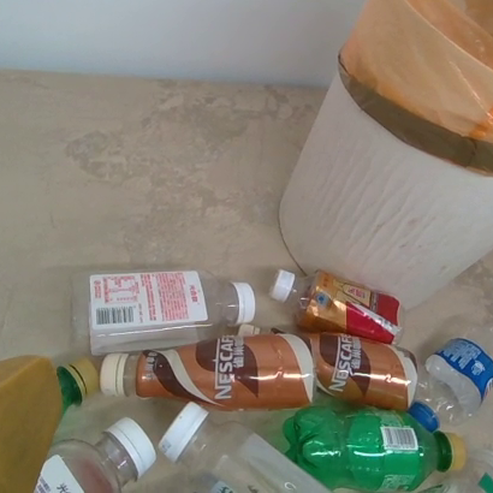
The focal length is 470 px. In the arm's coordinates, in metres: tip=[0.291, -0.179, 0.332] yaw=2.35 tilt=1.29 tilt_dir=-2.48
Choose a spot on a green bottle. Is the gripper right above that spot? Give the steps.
Green bottle: at (366, 445)
Going straight down, the gripper lands: below the image
Offset right in the image ≈ 0.168 m
Offset up in the image ≈ 0.087 m
Image right, in the arm's axes = (cos(yaw), sin(yaw)) = (cos(2.35), sin(2.35)) = (-0.703, 0.711)
Image up, in the arm's axes = (-sin(yaw), cos(yaw)) = (-0.711, -0.703)
Move = offset right × image right + offset up × image up = 0.168 × (-0.703, 0.711) + 0.087 × (-0.711, -0.703) = (-0.180, 0.058) m
Goal = tip + move = (0.291, -0.179) + (-0.180, 0.058) = (0.111, -0.121) m
Length of the move = √((-0.180)² + 0.058²) = 0.189 m
Lined up (within 0.02 m)? 0.189 ≥ 0.02, so no
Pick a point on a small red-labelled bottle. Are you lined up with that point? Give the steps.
Small red-labelled bottle: at (342, 303)
Going straight down, the gripper lands: below the image
Offset right in the image ≈ 0.158 m
Offset up in the image ≈ 0.215 m
Image right, in the arm's axes = (cos(yaw), sin(yaw)) = (cos(2.35), sin(2.35)) = (-0.703, 0.711)
Image up, in the arm's axes = (-sin(yaw), cos(yaw)) = (-0.711, -0.703)
Move = offset right × image right + offset up × image up = 0.158 × (-0.703, 0.711) + 0.215 × (-0.711, -0.703) = (-0.264, -0.039) m
Goal = tip + move = (0.291, -0.179) + (-0.264, -0.039) = (0.027, -0.218) m
Length of the move = √((-0.264)² + (-0.039)²) = 0.267 m
Lined up (within 0.02 m)? 0.267 ≥ 0.02, so no
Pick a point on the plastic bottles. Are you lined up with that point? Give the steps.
Plastic bottles: at (300, 396)
Going straight down, the gripper lands: below the image
Offset right in the image ≈ 0.107 m
Offset up in the image ≈ 0.111 m
Image right, in the arm's axes = (cos(yaw), sin(yaw)) = (cos(2.35), sin(2.35)) = (-0.703, 0.711)
Image up, in the arm's axes = (-sin(yaw), cos(yaw)) = (-0.711, -0.703)
Move = offset right × image right + offset up × image up = 0.107 × (-0.703, 0.711) + 0.111 × (-0.711, -0.703) = (-0.154, -0.002) m
Goal = tip + move = (0.291, -0.179) + (-0.154, -0.002) = (0.137, -0.181) m
Length of the move = √((-0.154)² + (-0.002)²) = 0.154 m
Lined up (within 0.02 m)? 0.154 ≥ 0.02, so no
